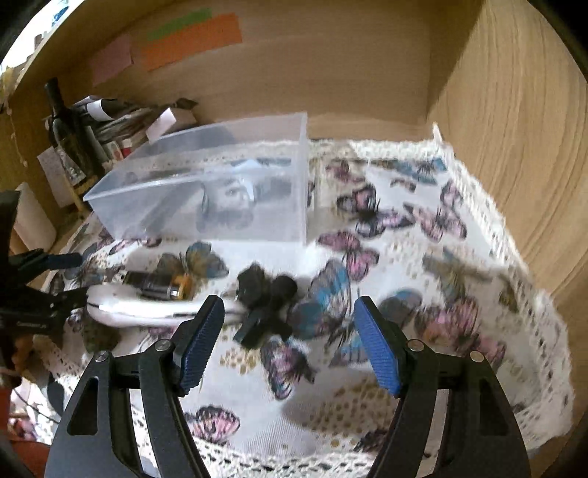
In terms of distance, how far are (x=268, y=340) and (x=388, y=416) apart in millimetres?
93

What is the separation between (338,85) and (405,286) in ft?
1.104

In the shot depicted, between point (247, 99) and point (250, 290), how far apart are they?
34.4 cm

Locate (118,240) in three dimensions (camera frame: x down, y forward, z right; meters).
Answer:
(-0.004, 0.234, -0.219)

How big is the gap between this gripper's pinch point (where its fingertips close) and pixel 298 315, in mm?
30

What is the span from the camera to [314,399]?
0.355 feet

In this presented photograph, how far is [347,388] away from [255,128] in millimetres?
310

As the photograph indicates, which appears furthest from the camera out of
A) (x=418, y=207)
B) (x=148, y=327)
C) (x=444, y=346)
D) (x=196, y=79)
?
(x=196, y=79)

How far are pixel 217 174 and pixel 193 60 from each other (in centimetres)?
32.5

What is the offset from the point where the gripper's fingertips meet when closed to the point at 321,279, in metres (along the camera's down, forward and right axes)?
(-0.009, 0.044, 0.025)

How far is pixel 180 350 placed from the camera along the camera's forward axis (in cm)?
6.7

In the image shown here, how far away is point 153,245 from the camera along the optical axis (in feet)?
0.718

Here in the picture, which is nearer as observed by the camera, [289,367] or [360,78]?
[289,367]

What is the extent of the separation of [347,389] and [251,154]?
1.099ft

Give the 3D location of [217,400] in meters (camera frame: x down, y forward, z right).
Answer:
(0.100, 0.115, -0.045)

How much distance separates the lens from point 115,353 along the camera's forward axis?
13.4 cm

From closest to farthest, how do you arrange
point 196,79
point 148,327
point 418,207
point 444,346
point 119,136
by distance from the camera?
point 444,346, point 148,327, point 418,207, point 119,136, point 196,79

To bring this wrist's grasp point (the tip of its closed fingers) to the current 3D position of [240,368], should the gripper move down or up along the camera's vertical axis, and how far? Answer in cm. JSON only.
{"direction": "down", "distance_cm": 4.5}

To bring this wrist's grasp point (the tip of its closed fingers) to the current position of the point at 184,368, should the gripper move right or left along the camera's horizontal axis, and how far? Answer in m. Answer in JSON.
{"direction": "left", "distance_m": 0.036}

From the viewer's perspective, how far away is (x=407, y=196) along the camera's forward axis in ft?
0.758

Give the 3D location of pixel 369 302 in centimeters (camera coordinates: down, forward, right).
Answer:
(2.8, 10.2, 3.9)

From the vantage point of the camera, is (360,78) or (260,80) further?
(260,80)

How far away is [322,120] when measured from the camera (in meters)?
0.356

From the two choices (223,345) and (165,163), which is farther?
(165,163)

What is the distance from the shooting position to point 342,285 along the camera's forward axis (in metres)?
0.168

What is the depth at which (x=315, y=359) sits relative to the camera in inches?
5.17

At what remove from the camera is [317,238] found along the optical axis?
202 millimetres
